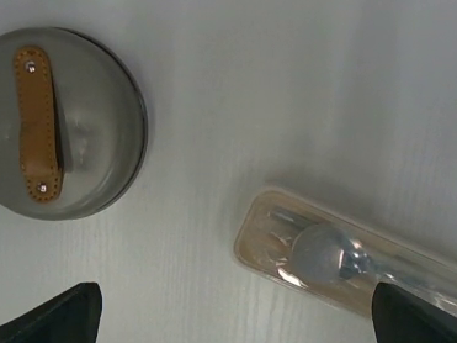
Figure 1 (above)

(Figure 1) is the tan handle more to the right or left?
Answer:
left
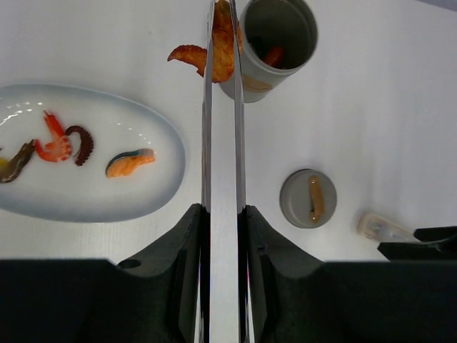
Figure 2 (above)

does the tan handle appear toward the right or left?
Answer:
right
